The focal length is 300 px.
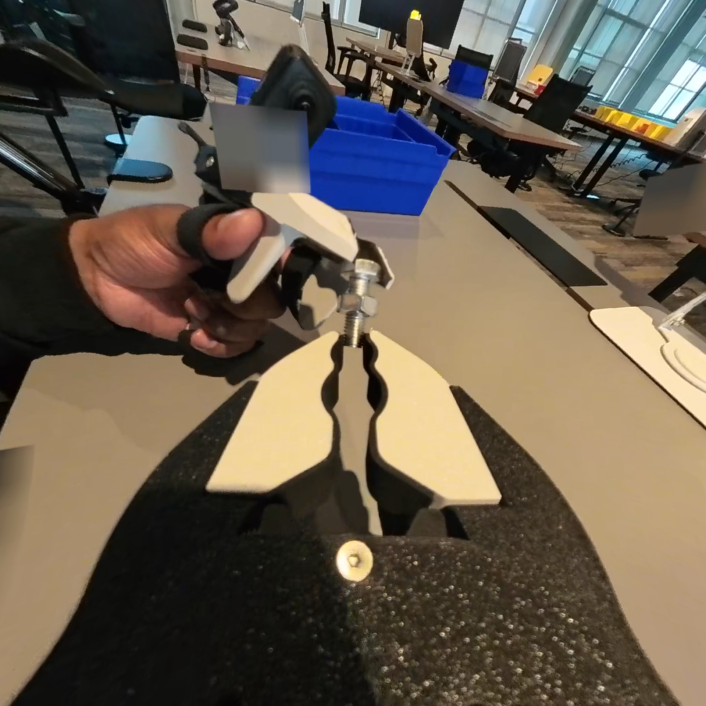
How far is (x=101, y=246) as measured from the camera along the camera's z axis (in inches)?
6.56

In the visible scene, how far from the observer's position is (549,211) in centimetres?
331.1

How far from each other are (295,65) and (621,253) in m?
3.91

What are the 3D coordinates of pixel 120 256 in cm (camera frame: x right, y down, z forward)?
(-12.9, -5.4, 16.4)

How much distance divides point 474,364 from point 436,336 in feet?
0.15

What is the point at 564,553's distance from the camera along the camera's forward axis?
5.3cm

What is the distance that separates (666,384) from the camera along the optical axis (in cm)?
32.6

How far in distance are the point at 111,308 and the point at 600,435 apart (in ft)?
1.29

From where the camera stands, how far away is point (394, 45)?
460.6 centimetres

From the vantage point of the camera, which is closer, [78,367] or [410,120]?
[78,367]

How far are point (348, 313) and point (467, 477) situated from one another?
3.18 inches

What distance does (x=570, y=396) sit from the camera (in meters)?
0.29

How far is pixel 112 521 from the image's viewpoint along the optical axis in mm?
156

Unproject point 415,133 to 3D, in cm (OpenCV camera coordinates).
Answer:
(10.6, -37.1, 50.2)

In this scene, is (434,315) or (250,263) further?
(434,315)

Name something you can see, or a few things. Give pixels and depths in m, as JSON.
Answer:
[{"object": "blue divided bin", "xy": [374, 168], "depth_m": 0.408}, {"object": "grey table", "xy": [496, 363], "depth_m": 0.299}, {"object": "silver bolt", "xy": [361, 284], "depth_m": 0.126}, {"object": "black mat", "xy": [542, 244], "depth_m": 0.525}]

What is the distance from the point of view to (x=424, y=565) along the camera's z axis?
4.8 cm

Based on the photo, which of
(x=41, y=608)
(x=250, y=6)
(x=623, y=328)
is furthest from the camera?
(x=250, y=6)
